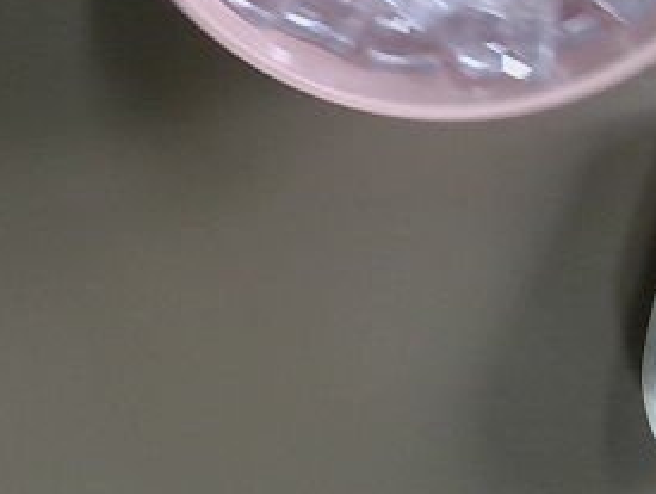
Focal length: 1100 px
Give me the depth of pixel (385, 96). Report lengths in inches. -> 12.2 inches
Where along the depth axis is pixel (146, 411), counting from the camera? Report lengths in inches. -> 16.2 inches
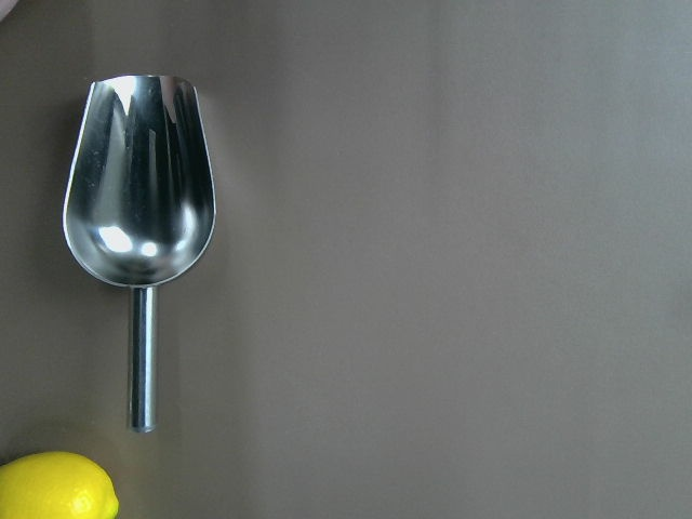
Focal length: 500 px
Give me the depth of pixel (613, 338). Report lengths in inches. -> 15.5 inches
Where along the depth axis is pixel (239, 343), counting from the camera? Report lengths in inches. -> 15.0 inches
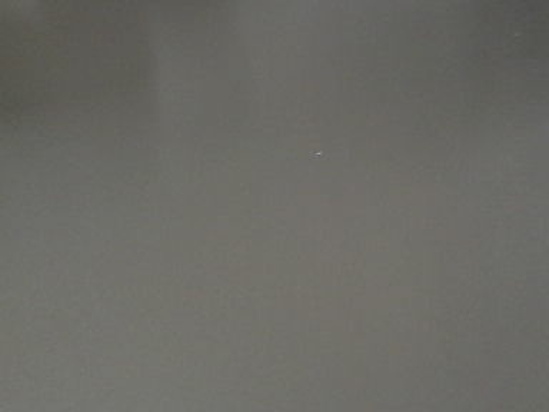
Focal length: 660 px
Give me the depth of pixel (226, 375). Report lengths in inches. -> 14.0 inches
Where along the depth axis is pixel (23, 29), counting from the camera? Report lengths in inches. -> 15.1 inches
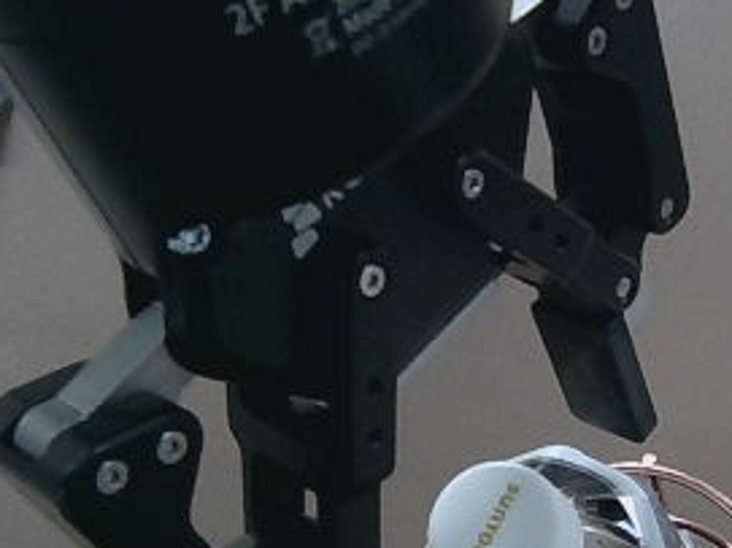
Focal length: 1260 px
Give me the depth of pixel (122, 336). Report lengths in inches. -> 8.3 inches
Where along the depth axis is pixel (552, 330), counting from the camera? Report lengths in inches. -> 10.7 inches
